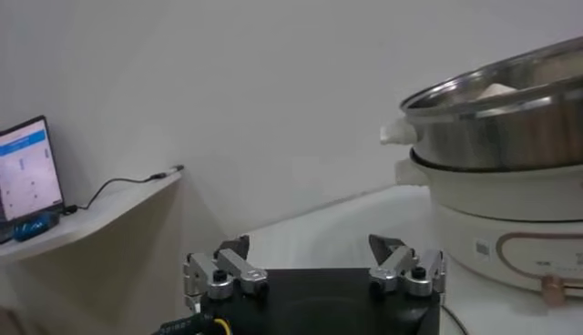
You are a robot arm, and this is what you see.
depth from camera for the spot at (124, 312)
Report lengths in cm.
89.9
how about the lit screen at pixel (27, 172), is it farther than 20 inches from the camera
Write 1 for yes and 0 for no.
1
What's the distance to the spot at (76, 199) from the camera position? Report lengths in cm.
81.1
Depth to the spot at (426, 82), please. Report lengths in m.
0.662
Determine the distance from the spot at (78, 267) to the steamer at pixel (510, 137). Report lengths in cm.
107.1
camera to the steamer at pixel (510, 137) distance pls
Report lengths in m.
0.265
